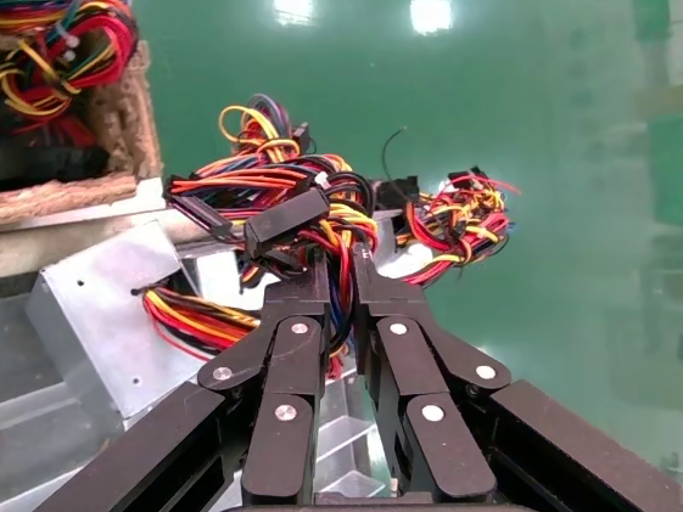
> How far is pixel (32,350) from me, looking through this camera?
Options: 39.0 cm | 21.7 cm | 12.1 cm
39.0 cm
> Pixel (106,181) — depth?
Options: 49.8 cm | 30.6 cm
30.6 cm
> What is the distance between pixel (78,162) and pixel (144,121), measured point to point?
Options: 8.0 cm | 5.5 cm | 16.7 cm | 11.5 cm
5.5 cm
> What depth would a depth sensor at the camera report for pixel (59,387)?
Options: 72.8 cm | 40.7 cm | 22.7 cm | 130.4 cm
40.7 cm
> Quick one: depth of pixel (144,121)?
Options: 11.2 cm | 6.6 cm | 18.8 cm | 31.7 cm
31.7 cm
